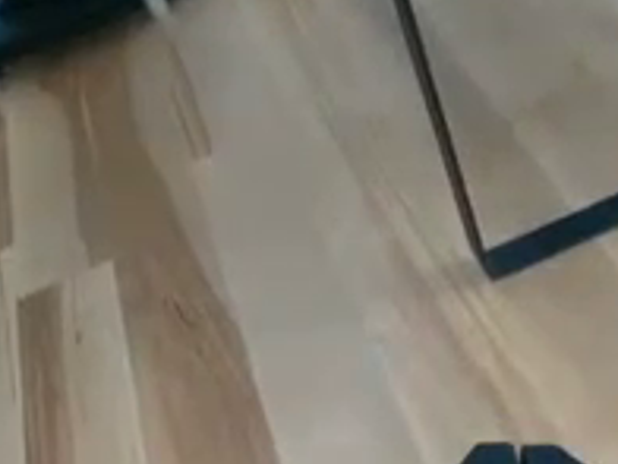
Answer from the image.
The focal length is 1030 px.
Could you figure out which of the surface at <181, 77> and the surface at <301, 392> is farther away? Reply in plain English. The surface at <181, 77> is more distant.
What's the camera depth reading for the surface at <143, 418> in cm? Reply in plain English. That's 37.4 centimeters.
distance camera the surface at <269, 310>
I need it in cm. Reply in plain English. The depth is 39.4 centimeters.
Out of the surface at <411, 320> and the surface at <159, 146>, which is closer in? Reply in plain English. I'd say the surface at <411, 320>.
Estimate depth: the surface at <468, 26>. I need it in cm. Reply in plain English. It's 49.9 centimeters away.
